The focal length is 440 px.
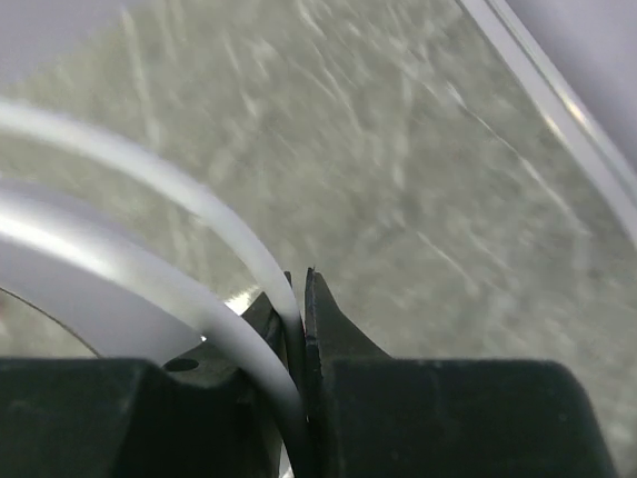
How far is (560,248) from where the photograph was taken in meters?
0.44

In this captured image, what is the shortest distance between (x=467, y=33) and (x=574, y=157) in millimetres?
173

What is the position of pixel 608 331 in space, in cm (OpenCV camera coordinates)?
(28.4, 9.1, 42.9)

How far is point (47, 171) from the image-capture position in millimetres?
504

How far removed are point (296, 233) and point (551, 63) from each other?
336mm

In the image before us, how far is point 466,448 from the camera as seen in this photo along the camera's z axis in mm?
30

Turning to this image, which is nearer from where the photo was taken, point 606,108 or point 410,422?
point 410,422

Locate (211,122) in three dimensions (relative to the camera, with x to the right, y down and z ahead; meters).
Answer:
(-0.121, -0.131, 0.489)

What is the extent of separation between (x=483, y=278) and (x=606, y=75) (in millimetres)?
245

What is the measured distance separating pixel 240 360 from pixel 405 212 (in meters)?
0.40

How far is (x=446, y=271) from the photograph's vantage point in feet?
1.47

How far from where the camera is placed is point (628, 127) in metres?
0.45

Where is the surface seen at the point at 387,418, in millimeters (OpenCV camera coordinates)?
(5, 13, 31)

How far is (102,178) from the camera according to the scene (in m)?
0.50

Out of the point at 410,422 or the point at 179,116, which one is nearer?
the point at 410,422

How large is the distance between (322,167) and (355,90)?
0.09 meters

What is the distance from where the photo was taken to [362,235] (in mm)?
461

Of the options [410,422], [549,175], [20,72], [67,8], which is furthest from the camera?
[20,72]

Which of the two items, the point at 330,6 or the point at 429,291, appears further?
the point at 330,6

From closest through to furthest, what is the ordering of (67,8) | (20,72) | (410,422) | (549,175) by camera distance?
1. (410,422)
2. (549,175)
3. (67,8)
4. (20,72)

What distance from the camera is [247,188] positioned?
1.568ft

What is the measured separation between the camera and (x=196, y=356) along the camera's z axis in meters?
0.08

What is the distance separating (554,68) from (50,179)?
1.918 feet
